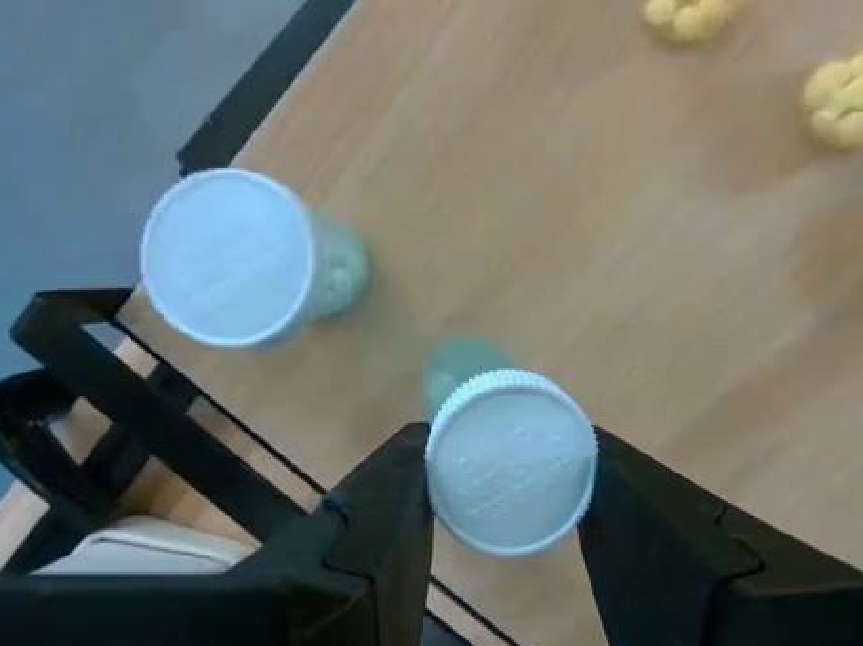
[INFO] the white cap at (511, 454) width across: 25 mm
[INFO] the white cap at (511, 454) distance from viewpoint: 90 mm
